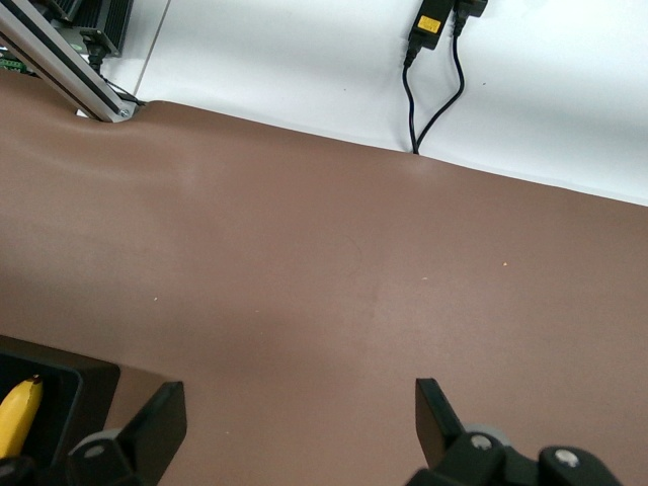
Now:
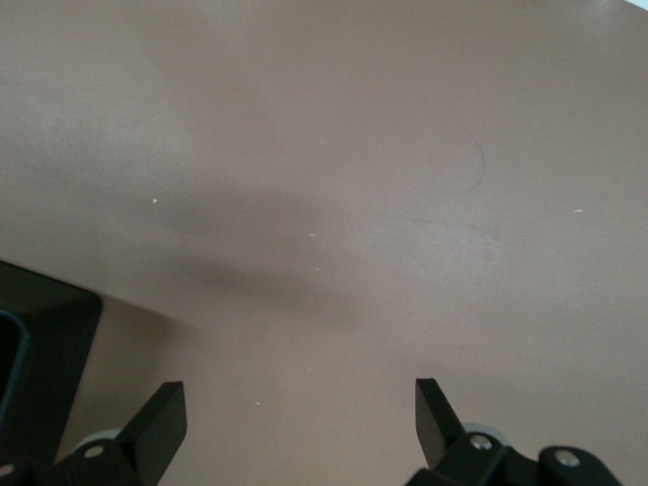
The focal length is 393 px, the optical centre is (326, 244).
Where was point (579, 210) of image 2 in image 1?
[425, 277]
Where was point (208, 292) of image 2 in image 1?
[191, 355]
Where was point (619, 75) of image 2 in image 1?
[434, 195]
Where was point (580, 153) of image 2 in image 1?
[420, 242]
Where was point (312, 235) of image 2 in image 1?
[257, 311]
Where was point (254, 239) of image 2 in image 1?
[220, 317]
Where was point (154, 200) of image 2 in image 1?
[155, 298]
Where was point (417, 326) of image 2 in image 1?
[331, 365]
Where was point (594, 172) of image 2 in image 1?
[430, 253]
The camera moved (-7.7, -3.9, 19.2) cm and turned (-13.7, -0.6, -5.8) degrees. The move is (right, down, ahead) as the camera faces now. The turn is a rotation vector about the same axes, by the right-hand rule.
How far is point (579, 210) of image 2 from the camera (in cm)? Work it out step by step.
In image 1: (425, 277)
Lens distortion: small
With the camera's turn undone = (425, 277) rotated by (13.7, 0.6, 5.8) degrees = (431, 193)
Parallax in x = 431 - 579 = -148 px
Pixels from centre = 431 - 326 = 105 px
Depth = (focal length * move right - pixels from centre * move ahead) / parallax = (393 * (-7.7) - 105 * 19.2) / (-148) = (-3026.1 - 2016) / (-148) = -5042.1 / (-148) = 34.1 cm
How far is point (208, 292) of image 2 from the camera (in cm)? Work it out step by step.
In image 1: (191, 355)
Lens distortion: small
With the camera's turn undone = (191, 355) rotated by (13.7, 0.6, 5.8) degrees = (195, 245)
Parallax in y = 245 - 292 = -47 px
Pixels from centre = 245 - 244 = 1 px
Depth = (focal length * move down - pixels from centre * move ahead) / parallax = (393 * (-3.9) - 1 * 19.2) / (-47) = (-1532.7 - 19.2) / (-47) = -1551.9 / (-47) = 33.0 cm
